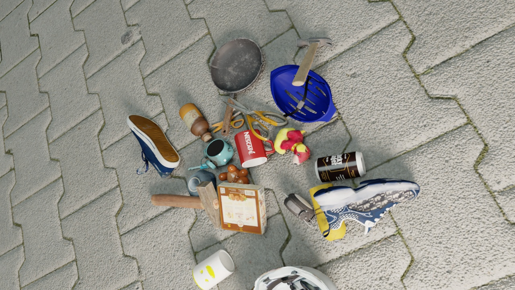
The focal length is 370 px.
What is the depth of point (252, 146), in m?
1.123
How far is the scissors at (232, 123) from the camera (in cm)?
126.8
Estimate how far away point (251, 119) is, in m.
1.171
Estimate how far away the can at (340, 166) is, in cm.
103.6
